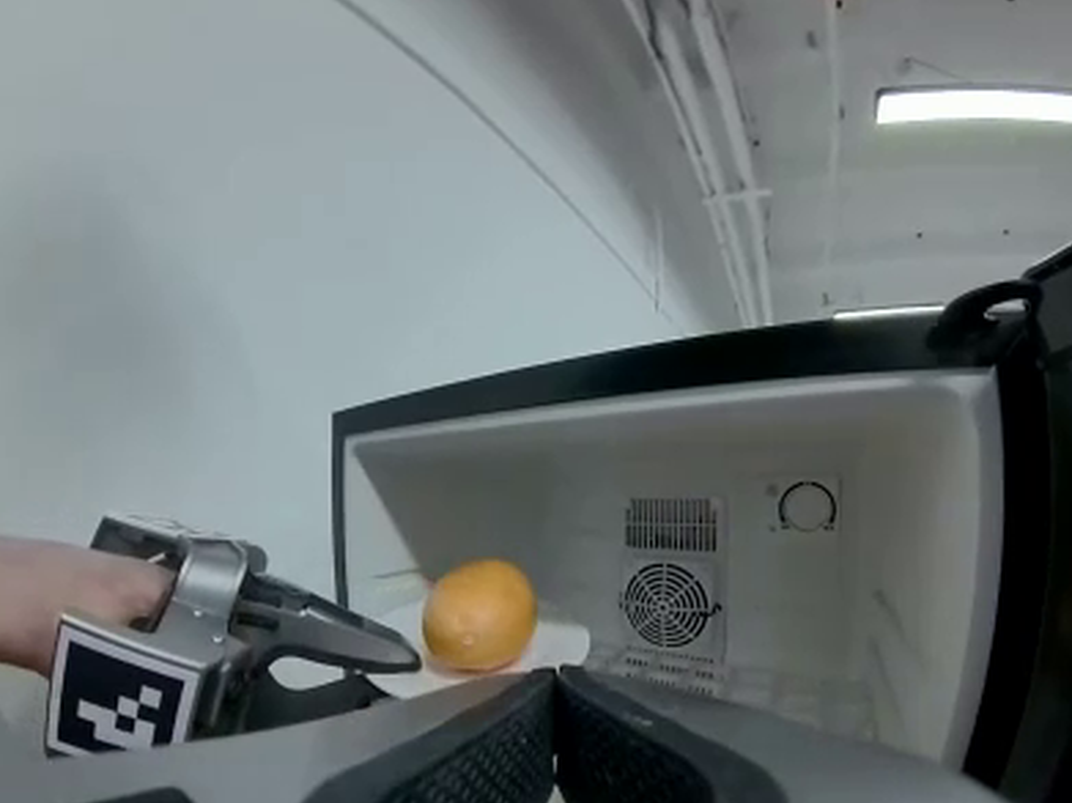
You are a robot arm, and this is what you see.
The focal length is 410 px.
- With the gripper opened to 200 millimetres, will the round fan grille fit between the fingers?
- yes
